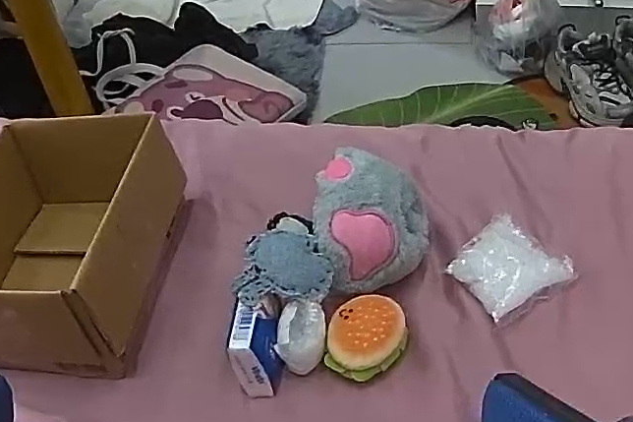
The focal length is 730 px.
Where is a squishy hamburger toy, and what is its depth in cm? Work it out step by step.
Position in the image: (367, 332)
Endpoints: (360, 383), (374, 294)
Span in the image = √((374 - 360)² + (383 - 294)²) = 90 px
True span ≈ 6.0 cm
Distance from the camera = focal length · true span / span in the image = 730 · 6.0 / 90 = 48.7 cm
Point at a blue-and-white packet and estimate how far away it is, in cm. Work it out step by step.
Position in the image: (252, 343)
Endpoints: (245, 304), (262, 398)
Span in the image = √((262 - 245)² + (398 - 304)²) = 96 px
True span ≈ 6.3 cm
Distance from the camera = focal length · true span / span in the image = 730 · 6.3 / 96 = 47.9 cm
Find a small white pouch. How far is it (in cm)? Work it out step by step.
Position in the image: (303, 332)
Endpoints: (298, 375), (303, 299)
Span in the image = √((303 - 298)² + (375 - 299)²) = 76 px
True span ≈ 5.0 cm
Distance from the camera = focal length · true span / span in the image = 730 · 5.0 / 76 = 48.0 cm
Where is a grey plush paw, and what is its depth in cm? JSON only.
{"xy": [367, 229], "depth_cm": 48.4}
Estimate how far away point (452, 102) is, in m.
1.368
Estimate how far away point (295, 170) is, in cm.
62.9
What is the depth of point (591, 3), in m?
1.391
